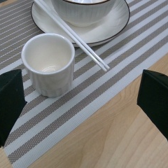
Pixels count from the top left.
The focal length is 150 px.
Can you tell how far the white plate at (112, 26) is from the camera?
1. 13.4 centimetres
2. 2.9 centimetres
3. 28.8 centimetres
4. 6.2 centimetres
3
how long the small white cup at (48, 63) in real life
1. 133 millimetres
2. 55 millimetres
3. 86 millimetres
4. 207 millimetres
3
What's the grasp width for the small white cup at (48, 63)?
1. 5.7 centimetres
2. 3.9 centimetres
1
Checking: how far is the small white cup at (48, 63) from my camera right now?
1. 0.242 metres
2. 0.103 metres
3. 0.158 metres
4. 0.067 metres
1
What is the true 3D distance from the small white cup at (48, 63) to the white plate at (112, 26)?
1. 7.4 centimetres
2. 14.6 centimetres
2
